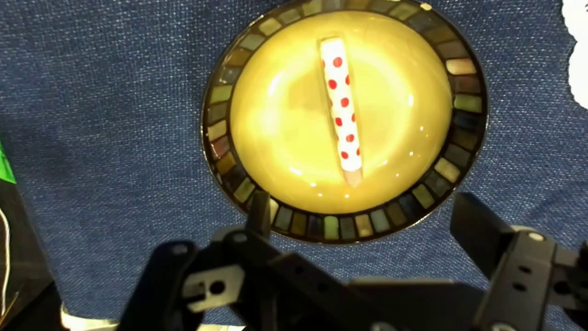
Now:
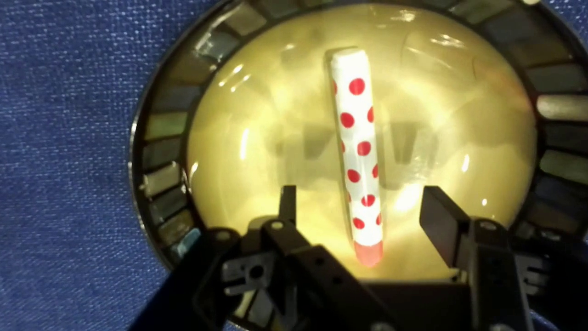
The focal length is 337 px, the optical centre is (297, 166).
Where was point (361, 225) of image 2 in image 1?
[346, 156]
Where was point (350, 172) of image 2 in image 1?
[336, 119]
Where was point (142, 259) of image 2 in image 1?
[189, 202]
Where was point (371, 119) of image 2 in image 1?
[348, 83]
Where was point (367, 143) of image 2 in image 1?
[346, 99]
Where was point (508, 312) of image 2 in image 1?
on the gripper
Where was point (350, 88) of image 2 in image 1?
[333, 63]
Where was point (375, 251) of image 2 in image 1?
[357, 175]
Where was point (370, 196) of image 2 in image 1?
[351, 135]
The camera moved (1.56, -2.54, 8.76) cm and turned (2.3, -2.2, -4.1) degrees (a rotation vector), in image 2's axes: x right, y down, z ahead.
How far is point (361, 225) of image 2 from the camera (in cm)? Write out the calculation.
Same point in image 1: (346, 156)
Lens distortion: small
Corrected for the turn = (346, 156) rotated by (-2.3, 2.2, 4.1) degrees = (359, 174)
Shift in y = 174 - 225 = -51 px
Pixels from centre = 174 - 166 = 8 px
Depth = (focal length × move down - pixels from centre × move ahead) / shift = (337 × (-2.54) - 8 × 8.76) / (-51) = (-855.98 - 70.08) / (-51) = -926.06 / (-51) = 18.2 cm
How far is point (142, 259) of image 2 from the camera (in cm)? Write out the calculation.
Same point in image 1: (189, 202)
Lens distortion: small
Corrected for the turn = (189, 202) rotated by (-2.3, 2.2, 4.1) degrees = (200, 208)
Shift in x = 200 - 142 = 58 px
Pixels from centre = 200 - 297 = -97 px
Depth = (focal length × move right - pixels from centre × move ahead) / shift = (337 × 1.56 - (-97) × 8.76) / 58 = (525.72 - (-849.72)) / 58 = 1375.44 / 58 = 23.7 cm
